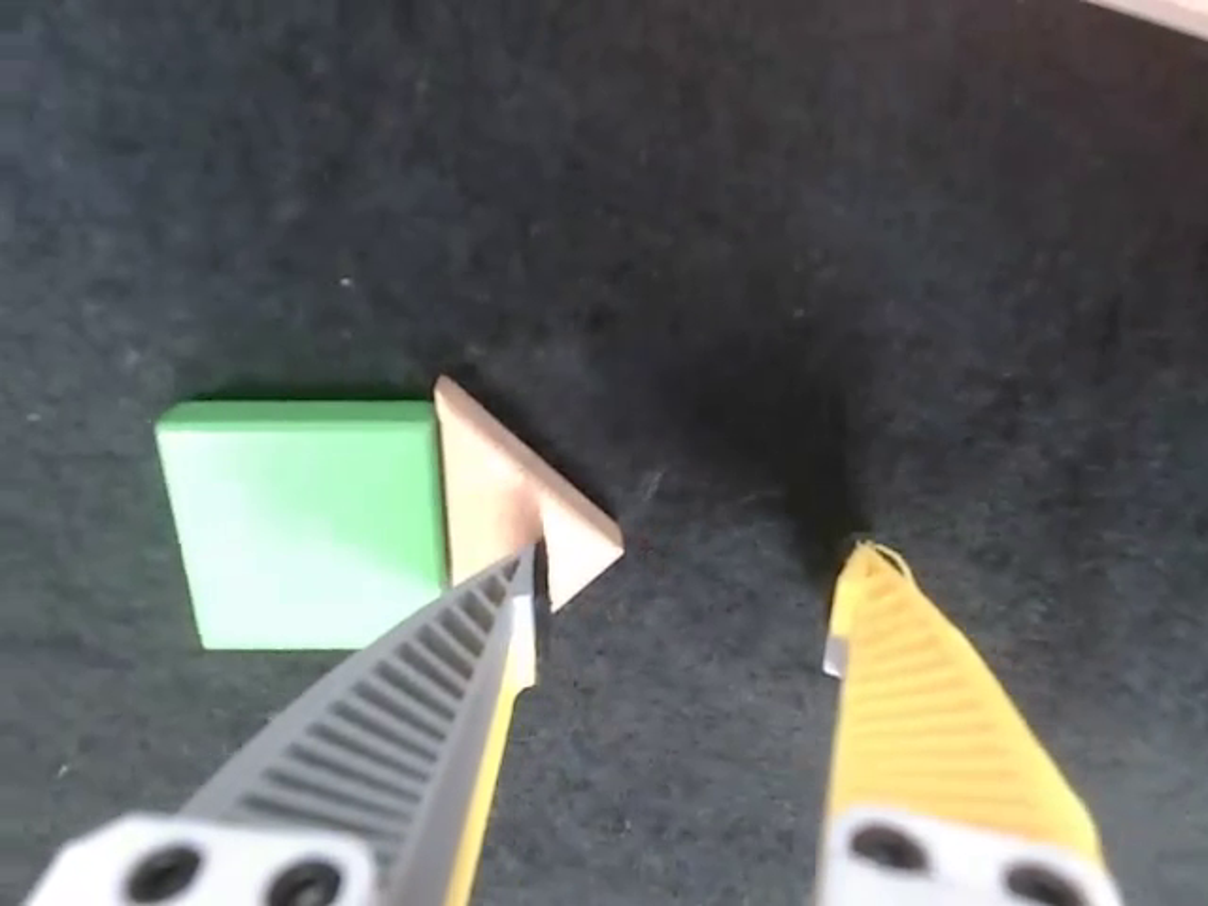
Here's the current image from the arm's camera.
Between the green square and the pale triangle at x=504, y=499, which has the larger pixel column number, counting from the image's left edge: the green square or the pale triangle? -> The pale triangle
If the green square and the pale triangle were packed in a box in reverse order from how the photo shows them, which side would the green square be on, right or left? -> Right
